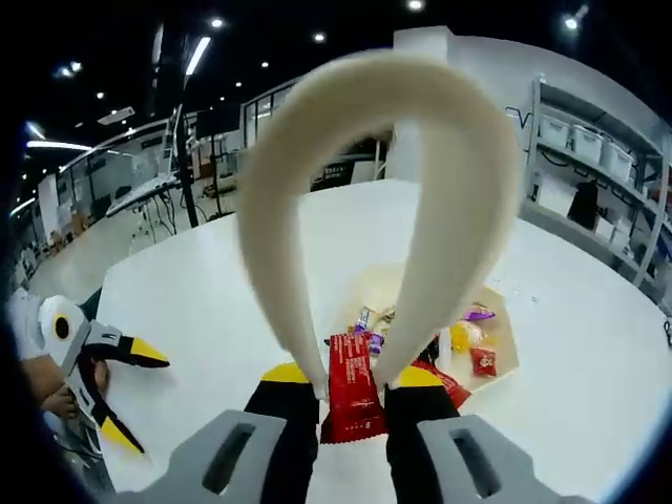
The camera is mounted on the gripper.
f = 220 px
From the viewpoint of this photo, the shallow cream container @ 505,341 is 19.1 cm away.
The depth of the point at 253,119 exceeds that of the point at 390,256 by 394.1 cm.
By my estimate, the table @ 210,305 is 26.4 cm from the camera.
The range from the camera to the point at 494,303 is 24.2 cm.
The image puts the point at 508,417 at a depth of 13.7 cm.
